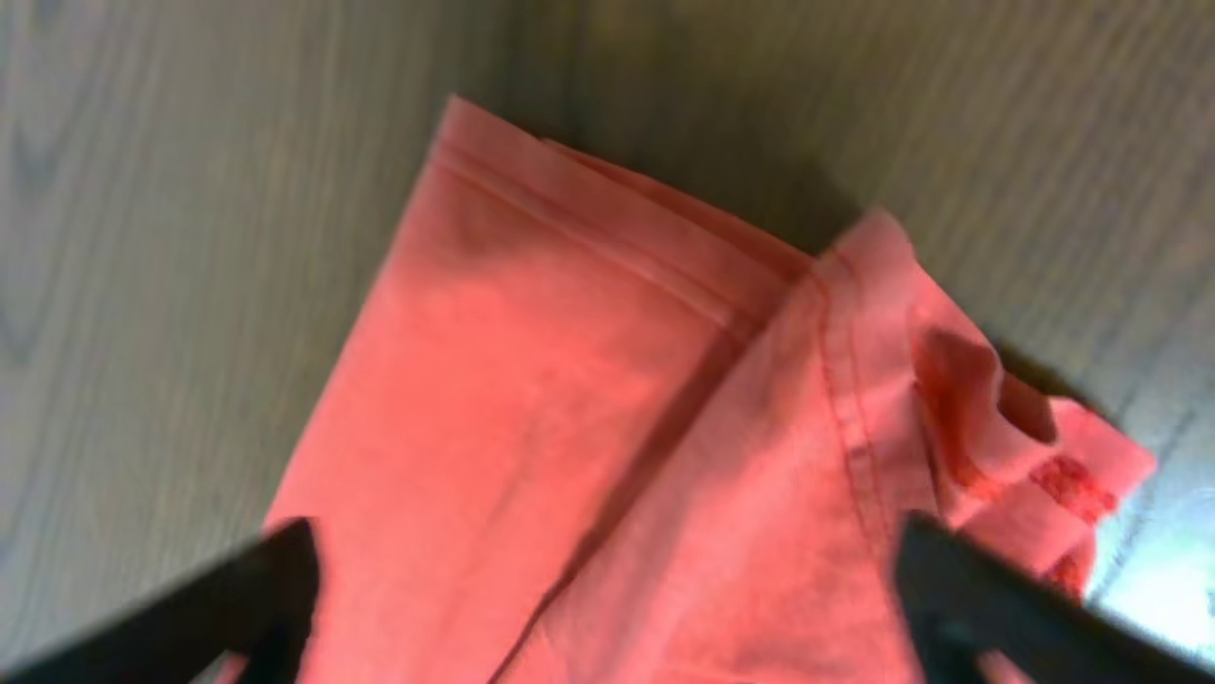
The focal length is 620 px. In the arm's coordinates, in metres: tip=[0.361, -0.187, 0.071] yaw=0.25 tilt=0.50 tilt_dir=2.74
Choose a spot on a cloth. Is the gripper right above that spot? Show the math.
Cloth: pixel (648, 409)
Where the gripper would land: (711, 444)
Gap right in the picture ≈ -0.022 m
Gap up in the picture ≈ 0.004 m
Picture right, in the arm's axes = (cos(yaw), sin(yaw)) = (cos(0.25), sin(0.25)) = (0.969, 0.247)
Picture up, in the arm's axes = (-sin(yaw), cos(yaw)) = (-0.247, 0.969)
Move = gap right × picture right + gap up × picture up = -0.022 × (0.969, 0.247) + 0.004 × (-0.247, 0.969) = (-0.022, -0.002) m
Goal = tip + move = (0.361, -0.187) + (-0.022, -0.002) = (0.339, -0.189) m
Length of the move = √((-0.022)² + (-0.002)²) = 0.022 m
Lined up (within 0.02 m)? 0.022 ≥ 0.02, so no
